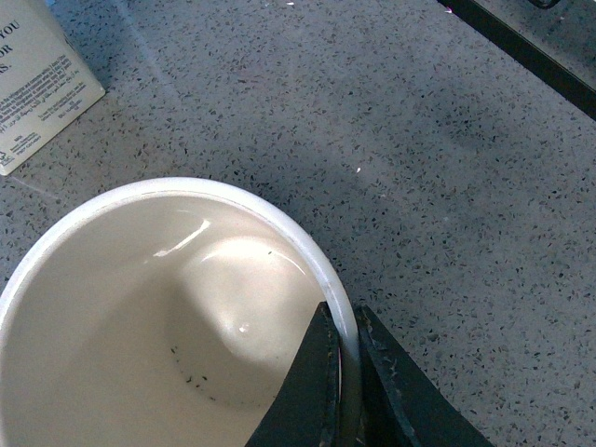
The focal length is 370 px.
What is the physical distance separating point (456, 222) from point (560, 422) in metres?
0.102

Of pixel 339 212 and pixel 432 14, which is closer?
pixel 339 212

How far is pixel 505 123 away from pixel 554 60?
0.053 metres

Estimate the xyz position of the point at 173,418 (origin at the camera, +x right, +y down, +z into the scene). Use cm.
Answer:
(-4.5, 6.9, 13.4)

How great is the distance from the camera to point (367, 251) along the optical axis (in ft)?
0.615

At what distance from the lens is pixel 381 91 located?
0.704ft

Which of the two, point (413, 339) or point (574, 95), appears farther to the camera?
point (574, 95)

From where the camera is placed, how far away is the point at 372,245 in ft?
0.618

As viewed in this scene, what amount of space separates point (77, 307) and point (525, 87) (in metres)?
0.250

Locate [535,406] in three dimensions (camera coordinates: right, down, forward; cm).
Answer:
(10.9, 8.2, 16.8)

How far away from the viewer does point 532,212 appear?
19.4 cm

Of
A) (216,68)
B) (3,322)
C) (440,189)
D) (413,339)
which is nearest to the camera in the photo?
(3,322)

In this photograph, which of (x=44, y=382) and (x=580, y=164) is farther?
(x=580, y=164)

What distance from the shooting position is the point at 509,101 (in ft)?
0.700

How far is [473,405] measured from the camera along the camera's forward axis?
168 millimetres

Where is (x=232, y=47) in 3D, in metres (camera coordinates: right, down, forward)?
(-0.040, -0.110, 0.223)

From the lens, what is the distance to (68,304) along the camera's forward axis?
10.5 cm

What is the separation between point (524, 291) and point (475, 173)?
66 millimetres

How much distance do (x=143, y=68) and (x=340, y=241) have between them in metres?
0.156

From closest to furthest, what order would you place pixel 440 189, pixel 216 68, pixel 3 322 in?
pixel 3 322 < pixel 440 189 < pixel 216 68

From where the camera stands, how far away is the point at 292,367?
2.88 inches

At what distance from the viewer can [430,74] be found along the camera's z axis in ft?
0.716

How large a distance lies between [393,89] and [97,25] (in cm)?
18.7
